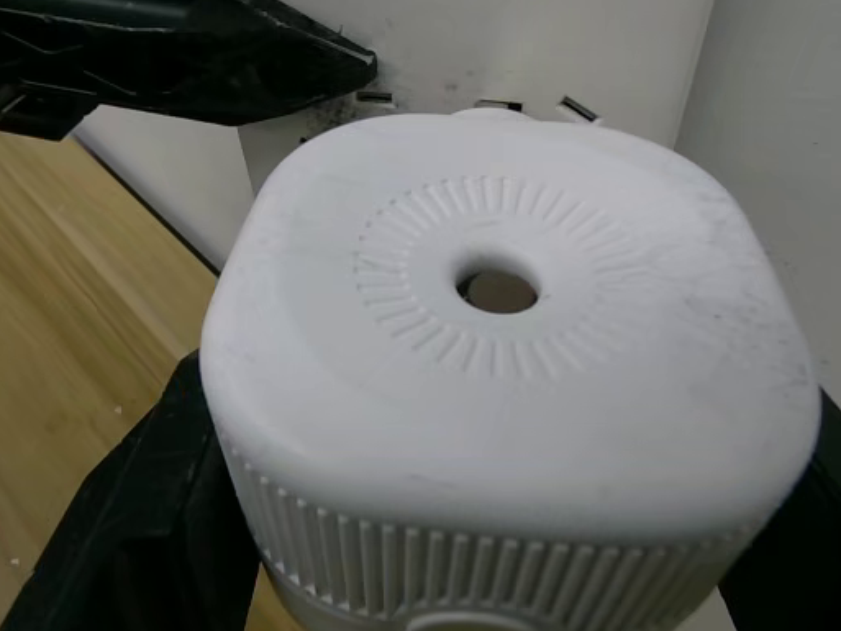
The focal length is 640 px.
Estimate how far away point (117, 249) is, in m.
0.425
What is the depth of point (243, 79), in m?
0.120
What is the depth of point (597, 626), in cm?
6.0
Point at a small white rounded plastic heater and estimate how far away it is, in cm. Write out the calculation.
Location: (512, 389)
Endpoints: (205, 386), (815, 386)
Span in the image = 815 − 205 = 610 px
Actual span ≈ 5.8 cm
Distance = focal length × actual span ÷ span in the image = 640 × 5.8 ÷ 610 = 6.1 cm
